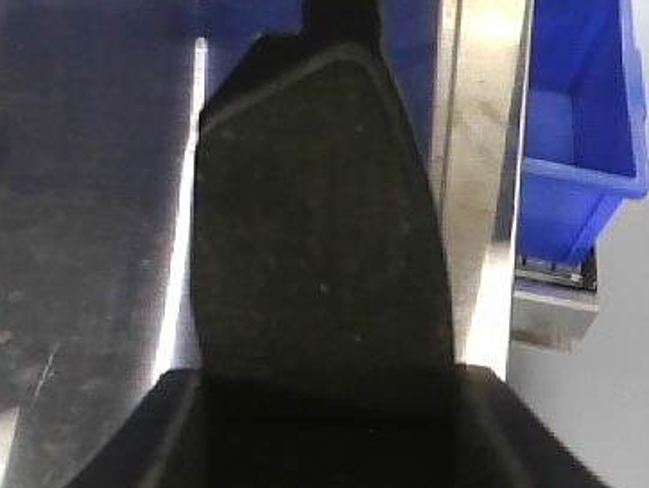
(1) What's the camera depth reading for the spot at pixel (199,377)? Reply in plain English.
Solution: Looks like 4.7 inches.
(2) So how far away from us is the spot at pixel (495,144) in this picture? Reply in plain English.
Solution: The depth is 17.5 inches.
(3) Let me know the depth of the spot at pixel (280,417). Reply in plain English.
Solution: 4.7 inches or so.
